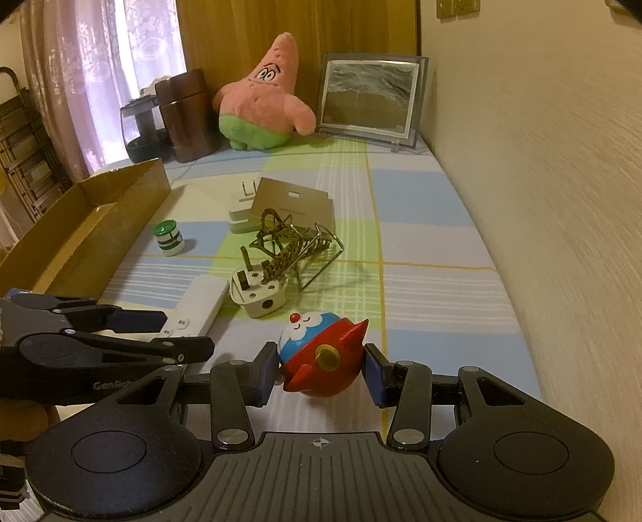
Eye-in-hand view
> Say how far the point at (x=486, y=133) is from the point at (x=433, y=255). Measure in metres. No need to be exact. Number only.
0.15
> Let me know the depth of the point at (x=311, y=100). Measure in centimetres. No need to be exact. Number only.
56
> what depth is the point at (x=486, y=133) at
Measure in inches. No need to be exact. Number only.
10
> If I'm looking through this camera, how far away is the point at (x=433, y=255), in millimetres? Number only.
283
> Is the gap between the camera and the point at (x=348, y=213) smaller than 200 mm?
no
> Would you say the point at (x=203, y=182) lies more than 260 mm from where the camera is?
yes
